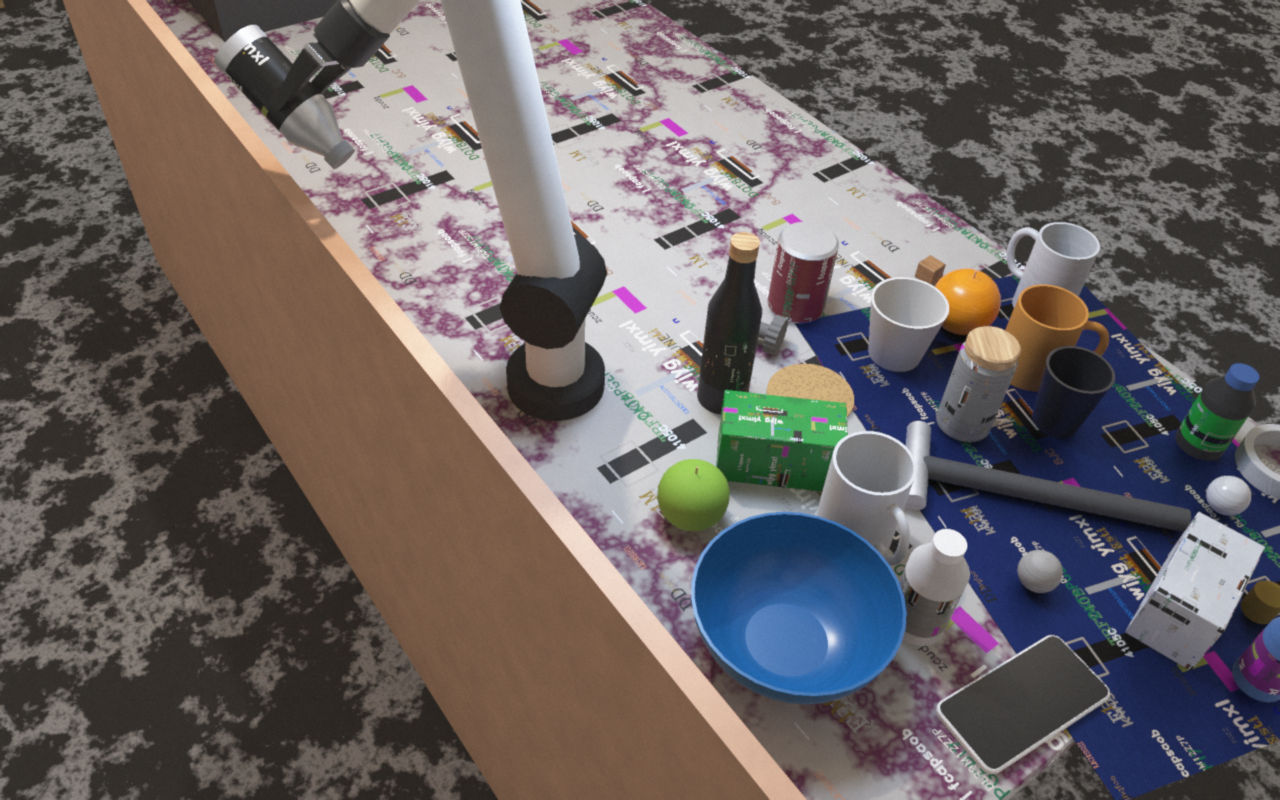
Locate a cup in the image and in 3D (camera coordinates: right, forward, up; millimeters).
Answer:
[1066, 402], at (476, 1186, -3)

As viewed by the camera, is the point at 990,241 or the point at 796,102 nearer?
the point at 990,241

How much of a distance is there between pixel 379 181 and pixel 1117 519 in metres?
1.06

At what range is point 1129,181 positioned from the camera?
2715 mm

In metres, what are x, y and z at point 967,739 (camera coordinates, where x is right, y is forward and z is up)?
(0.296, 0.963, -0.307)

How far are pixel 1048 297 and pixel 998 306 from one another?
2.35 inches

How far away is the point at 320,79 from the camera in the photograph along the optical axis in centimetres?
109.9

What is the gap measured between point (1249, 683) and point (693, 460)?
22.43 inches

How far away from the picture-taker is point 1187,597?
1000 mm

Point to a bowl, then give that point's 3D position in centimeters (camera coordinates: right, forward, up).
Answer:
(797,607), at (15.7, 105.8, -20.6)

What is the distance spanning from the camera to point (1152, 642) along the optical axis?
3.420 ft

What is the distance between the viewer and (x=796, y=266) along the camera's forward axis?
1.28m

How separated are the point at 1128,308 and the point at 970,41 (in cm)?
120.1

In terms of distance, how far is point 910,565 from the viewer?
99.1 cm

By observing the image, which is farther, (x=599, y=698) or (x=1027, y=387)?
(x=1027, y=387)

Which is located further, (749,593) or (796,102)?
(796,102)

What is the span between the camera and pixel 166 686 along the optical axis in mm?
1638

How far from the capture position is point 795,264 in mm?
1284

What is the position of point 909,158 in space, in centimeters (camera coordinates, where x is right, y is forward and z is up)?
(69.4, 274.0, 62.2)
